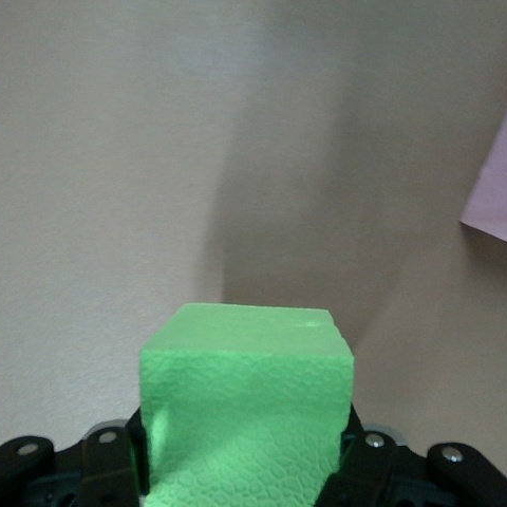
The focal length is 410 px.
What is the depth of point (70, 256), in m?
0.197
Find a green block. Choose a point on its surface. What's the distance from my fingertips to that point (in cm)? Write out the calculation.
Where the fingertips would meet: at (251, 412), depth ≈ 16.4 cm
Green block: at (246, 386), depth ≈ 11.4 cm
Ahead = object depth - fingertip depth = 11.4 - 16.4 = -5.0 cm
Right of the fingertips ≈ 0.2 cm
Down from the fingertips ≈ -2.7 cm
Total distance = √(ahead² + right² + down²) = √((-5.0)² + 0.2² + (-2.7)²) = 5.7 cm
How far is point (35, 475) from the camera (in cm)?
10.5
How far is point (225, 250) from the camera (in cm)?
19.7
